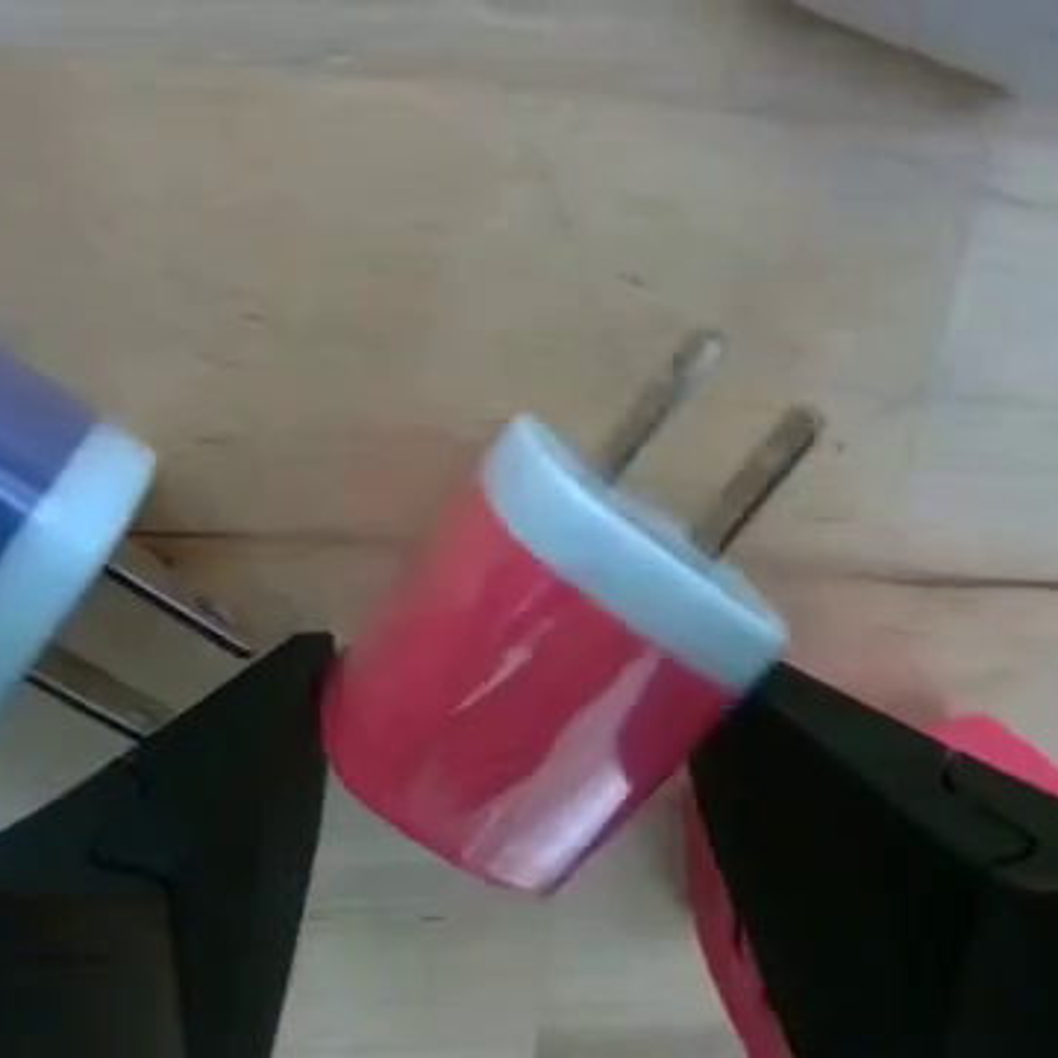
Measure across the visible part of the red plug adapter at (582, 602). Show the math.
Actual size ≈ 3.0 cm
Opposite edges: (455, 502), (720, 711)
Apparent size = √((720 − 455)² + (711 − 502)²) = 337 px
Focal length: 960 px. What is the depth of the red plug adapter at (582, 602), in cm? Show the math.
Distance = focal length × actual size ÷ apparent size = 960 × 3.0 ÷ 337 = 8.5 cm
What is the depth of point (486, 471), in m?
0.086
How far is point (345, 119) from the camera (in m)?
0.087
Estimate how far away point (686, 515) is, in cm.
10.7
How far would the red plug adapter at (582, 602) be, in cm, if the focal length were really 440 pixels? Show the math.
Distance = focal length × actual size ÷ apparent size = 440 × 3.0 ÷ 337 = 3.9 cm
